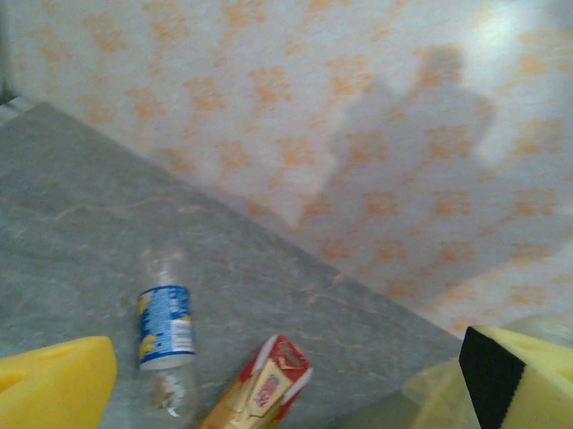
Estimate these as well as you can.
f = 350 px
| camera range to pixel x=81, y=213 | 46 centimetres |
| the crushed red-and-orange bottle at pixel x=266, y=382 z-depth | 38 centimetres |
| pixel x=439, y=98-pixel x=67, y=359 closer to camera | pixel x=67, y=359 |
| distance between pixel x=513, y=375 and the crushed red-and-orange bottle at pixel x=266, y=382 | 34 centimetres |
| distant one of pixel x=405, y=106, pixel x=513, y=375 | pixel x=405, y=106 |
